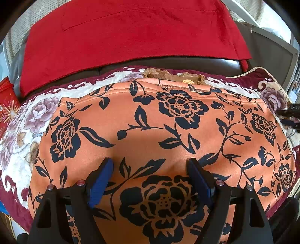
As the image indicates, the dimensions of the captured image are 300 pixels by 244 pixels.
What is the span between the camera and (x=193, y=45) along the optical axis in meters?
0.312

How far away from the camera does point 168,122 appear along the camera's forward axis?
5.08 inches

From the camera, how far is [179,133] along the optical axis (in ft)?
0.395

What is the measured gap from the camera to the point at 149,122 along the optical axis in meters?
0.128

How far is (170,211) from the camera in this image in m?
0.077

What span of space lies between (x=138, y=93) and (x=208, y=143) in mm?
111

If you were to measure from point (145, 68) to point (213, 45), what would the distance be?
30.4 centimetres

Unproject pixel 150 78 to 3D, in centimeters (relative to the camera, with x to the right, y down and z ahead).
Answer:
(0.1, -8.2, 17.8)

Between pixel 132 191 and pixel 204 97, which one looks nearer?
pixel 132 191

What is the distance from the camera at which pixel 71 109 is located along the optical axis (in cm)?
16.4

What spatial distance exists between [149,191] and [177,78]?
0.202 metres

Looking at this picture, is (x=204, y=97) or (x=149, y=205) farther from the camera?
(x=204, y=97)

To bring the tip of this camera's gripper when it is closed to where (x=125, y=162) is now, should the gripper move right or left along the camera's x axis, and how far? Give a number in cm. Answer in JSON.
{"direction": "left", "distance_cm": 2.2}

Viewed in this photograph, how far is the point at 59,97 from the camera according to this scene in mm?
239

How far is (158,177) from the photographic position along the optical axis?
95 mm

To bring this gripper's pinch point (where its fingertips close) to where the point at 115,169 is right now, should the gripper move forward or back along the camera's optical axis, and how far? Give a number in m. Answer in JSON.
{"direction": "back", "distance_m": 0.033}

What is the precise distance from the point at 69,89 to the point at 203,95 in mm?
346

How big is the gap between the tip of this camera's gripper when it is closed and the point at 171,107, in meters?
0.068

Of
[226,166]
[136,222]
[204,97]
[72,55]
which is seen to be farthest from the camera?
[72,55]

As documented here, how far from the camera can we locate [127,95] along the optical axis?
0.154 metres

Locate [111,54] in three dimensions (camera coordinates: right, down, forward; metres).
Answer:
(-0.130, -0.248, 0.317)

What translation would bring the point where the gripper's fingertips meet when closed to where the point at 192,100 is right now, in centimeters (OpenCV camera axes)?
(6.3, -7.4, 2.6)

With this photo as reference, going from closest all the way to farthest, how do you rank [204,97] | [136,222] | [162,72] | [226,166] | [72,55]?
[136,222] → [226,166] → [204,97] → [162,72] → [72,55]

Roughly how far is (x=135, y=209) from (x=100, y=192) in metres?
0.033

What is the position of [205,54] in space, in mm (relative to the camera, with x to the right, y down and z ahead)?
(207, -271, 322)

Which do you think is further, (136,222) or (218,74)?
(218,74)

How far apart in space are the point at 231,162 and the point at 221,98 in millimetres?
119
